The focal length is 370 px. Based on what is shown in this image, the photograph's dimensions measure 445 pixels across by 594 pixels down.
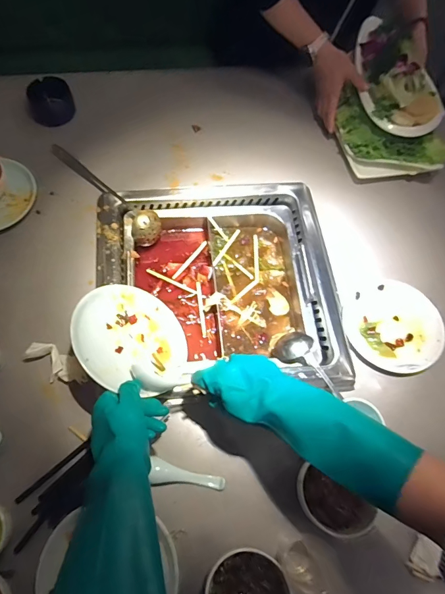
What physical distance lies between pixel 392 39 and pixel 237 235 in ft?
1.666

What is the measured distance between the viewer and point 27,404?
1.820 feet

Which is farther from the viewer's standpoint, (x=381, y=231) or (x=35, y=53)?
(x=35, y=53)

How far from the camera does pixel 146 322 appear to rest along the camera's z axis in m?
0.579

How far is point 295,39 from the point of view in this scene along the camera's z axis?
81.0cm

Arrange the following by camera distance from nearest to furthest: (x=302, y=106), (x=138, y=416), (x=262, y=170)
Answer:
(x=138, y=416) < (x=262, y=170) < (x=302, y=106)

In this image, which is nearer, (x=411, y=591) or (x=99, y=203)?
(x=411, y=591)

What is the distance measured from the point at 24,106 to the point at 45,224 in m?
0.323

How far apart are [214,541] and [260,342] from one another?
33.5 centimetres

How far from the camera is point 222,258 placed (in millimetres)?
776

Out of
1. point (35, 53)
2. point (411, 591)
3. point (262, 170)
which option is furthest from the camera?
point (35, 53)

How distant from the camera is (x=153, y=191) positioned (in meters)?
0.746

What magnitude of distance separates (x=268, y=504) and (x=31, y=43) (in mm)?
1867

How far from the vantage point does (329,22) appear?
2.948 ft

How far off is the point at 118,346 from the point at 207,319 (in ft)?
0.723

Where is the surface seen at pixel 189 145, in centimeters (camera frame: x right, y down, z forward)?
(-7.7, -33.0, 83.8)

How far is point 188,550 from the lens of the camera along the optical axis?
49.6cm

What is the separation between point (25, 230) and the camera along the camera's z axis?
2.280 feet

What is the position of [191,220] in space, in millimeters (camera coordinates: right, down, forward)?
(-69, -153, 768)

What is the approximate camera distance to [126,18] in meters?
1.581

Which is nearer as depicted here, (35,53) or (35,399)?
(35,399)

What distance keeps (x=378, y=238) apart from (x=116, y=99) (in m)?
0.677

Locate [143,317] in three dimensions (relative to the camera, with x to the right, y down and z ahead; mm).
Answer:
(-129, 33, 581)
